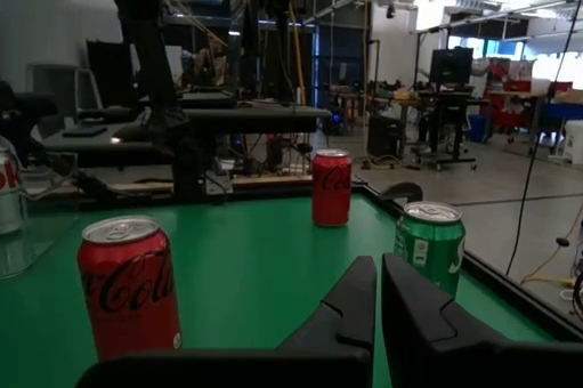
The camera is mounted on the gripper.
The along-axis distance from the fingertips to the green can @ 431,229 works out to 8.2 inches.
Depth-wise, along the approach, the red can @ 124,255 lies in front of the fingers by 5.3 inches.
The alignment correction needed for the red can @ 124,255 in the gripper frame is 6.1 inches left and 2.6 inches down.
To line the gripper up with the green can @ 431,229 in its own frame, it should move 3.1 inches right and 3.1 inches down.
